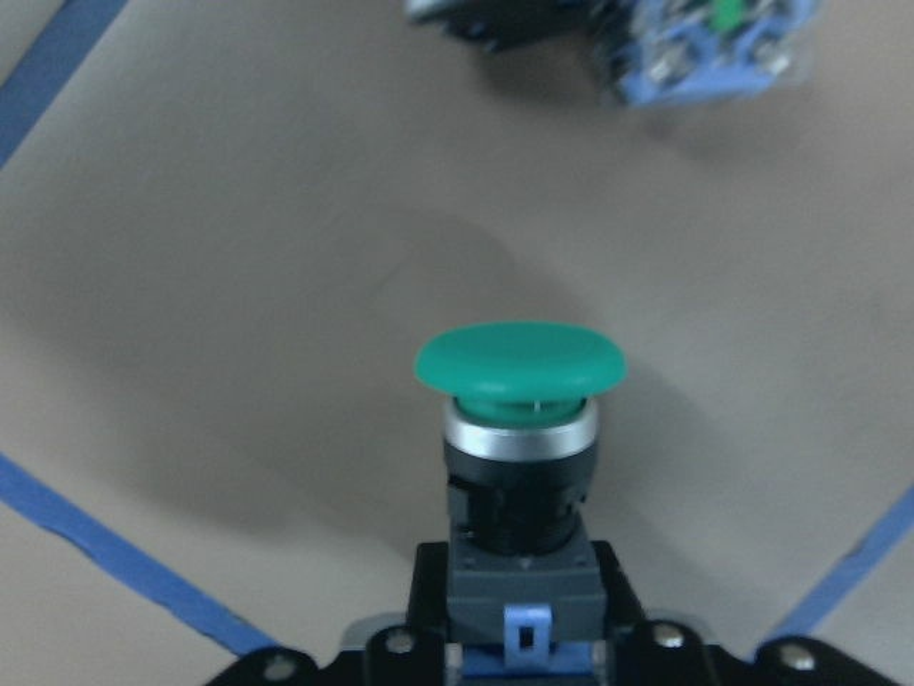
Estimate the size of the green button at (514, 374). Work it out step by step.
True size ≈ 4.2 cm
Opposite edges: (417, 374), (623, 374)
Apparent size = 623 - 417 = 206 px
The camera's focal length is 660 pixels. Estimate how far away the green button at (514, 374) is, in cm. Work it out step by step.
Distance from the camera = focal length × true size / apparent size = 660 × 4.2 / 206 = 13.5 cm
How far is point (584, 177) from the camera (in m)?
0.173
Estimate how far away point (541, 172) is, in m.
0.171
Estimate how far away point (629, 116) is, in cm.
17.1
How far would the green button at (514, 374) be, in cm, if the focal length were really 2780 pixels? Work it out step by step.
Distance from the camera = focal length × true size / apparent size = 2780 × 4.2 / 206 = 56.7 cm
